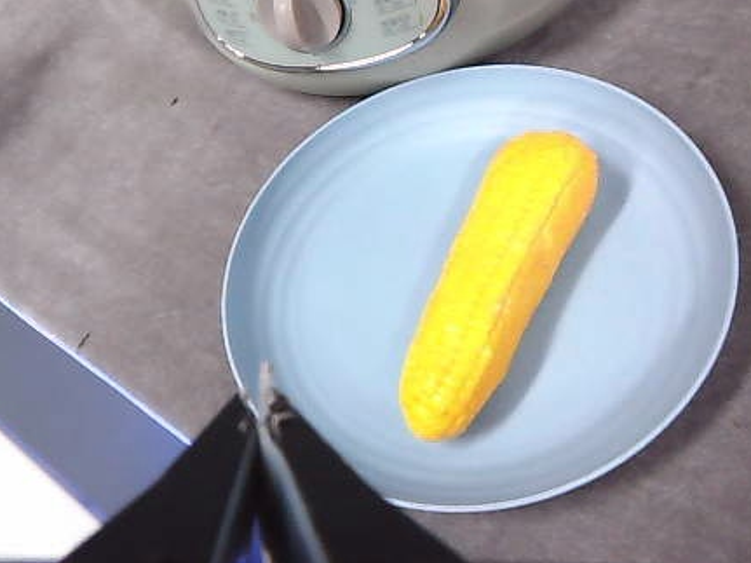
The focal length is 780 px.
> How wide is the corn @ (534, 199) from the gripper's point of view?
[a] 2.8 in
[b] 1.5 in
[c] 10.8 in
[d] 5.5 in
[b] 1.5 in
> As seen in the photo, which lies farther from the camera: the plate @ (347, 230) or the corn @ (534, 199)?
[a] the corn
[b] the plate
[b] the plate
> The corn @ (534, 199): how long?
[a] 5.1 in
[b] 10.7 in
[a] 5.1 in
